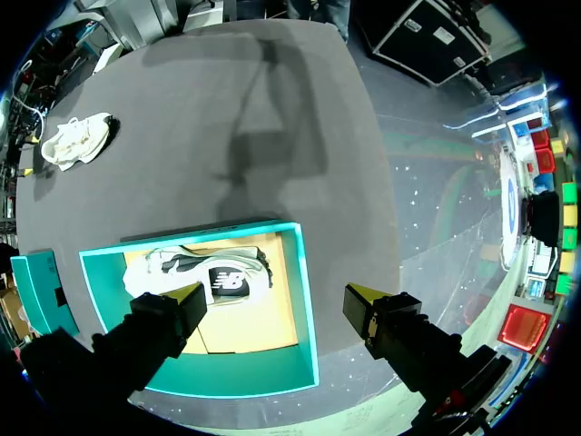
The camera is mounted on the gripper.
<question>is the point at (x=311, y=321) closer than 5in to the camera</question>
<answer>No</answer>
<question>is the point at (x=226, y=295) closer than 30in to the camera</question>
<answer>Yes</answer>
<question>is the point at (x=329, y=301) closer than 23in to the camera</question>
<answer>Yes</answer>
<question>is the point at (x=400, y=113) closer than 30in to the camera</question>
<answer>No</answer>
